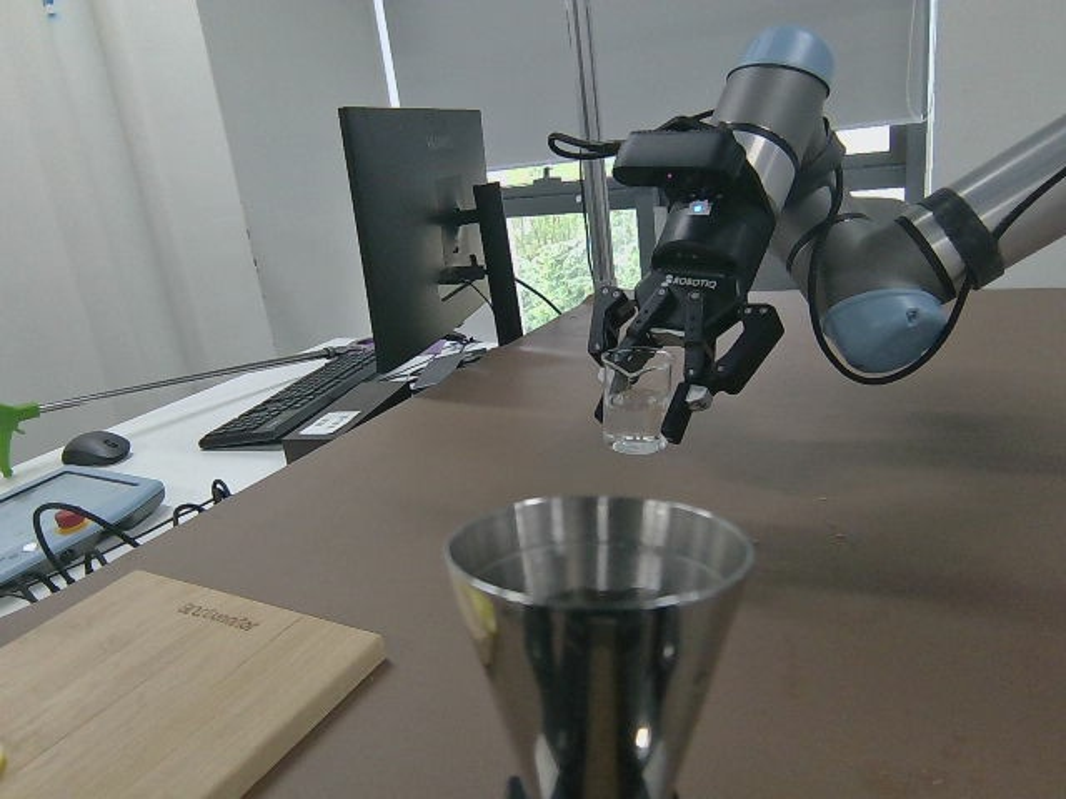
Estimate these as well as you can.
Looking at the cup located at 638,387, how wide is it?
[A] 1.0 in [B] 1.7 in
[B] 1.7 in
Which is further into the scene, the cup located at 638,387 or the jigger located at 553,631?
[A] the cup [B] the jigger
[A] the cup
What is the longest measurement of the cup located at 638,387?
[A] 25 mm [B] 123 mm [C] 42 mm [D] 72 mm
[D] 72 mm
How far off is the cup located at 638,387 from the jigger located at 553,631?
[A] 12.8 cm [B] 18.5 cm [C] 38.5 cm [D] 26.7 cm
[C] 38.5 cm
